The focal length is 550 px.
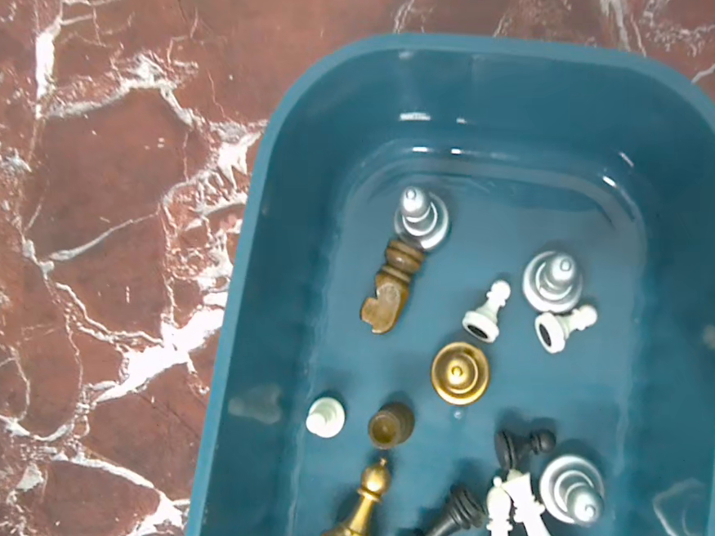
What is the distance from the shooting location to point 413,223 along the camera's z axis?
0.240 m

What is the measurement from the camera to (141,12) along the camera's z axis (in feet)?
1.005

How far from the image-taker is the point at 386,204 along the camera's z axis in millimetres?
255

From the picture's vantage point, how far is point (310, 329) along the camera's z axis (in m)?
0.248

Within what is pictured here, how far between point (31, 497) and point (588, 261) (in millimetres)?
281

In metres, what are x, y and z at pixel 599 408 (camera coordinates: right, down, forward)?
(0.101, 0.055, 0.220)

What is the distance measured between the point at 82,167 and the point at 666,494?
0.985ft

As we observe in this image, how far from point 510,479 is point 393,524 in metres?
0.054

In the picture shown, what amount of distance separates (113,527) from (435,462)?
156mm

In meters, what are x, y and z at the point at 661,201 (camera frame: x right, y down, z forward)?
(0.120, -0.024, 0.210)

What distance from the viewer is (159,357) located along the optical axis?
27.2cm

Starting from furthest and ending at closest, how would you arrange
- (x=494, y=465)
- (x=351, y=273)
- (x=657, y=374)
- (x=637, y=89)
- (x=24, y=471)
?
(x=24, y=471) → (x=351, y=273) → (x=494, y=465) → (x=657, y=374) → (x=637, y=89)

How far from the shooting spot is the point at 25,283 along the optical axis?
11.57 inches

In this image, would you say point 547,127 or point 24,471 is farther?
point 24,471

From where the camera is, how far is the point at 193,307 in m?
0.273

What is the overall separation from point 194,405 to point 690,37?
276 millimetres

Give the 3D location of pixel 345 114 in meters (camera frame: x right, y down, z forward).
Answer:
(-0.004, -0.056, 0.225)

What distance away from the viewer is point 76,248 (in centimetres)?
29.1

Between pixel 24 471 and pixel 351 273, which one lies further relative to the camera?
pixel 24 471

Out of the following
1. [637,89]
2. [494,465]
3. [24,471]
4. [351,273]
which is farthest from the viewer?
[24,471]

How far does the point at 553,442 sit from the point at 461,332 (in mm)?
58

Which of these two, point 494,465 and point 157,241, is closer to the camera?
point 494,465

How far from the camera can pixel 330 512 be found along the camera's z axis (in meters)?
0.238
